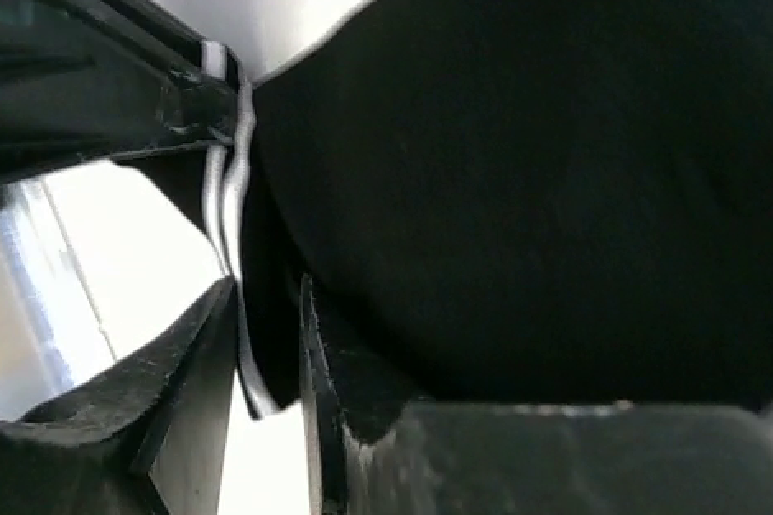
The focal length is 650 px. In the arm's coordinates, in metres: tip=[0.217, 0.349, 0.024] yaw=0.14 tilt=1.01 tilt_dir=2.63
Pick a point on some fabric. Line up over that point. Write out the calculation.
Fabric: pixel (532, 165)
Spot straight below the gripper: (268, 295)
Error right in the picture ~ 0.058 m
Error up in the picture ~ 0.042 m
Picture right, in the arm's axes = (cos(yaw), sin(yaw)) = (cos(0.14), sin(0.14)) = (0.990, 0.140)
Picture up, in the arm's axes = (-sin(yaw), cos(yaw)) = (-0.140, 0.990)
Move = error right * picture right + error up * picture up = 0.058 * (0.990, 0.140) + 0.042 * (-0.140, 0.990) = (0.052, 0.050) m
Target = tip + move = (0.217, 0.349) + (0.052, 0.050) = (0.269, 0.399) m
Length of the move = sqrt(0.052**2 + 0.050**2) = 0.072 m
Already lined up (within 0.02 m)? 0.072 >= 0.02, so no
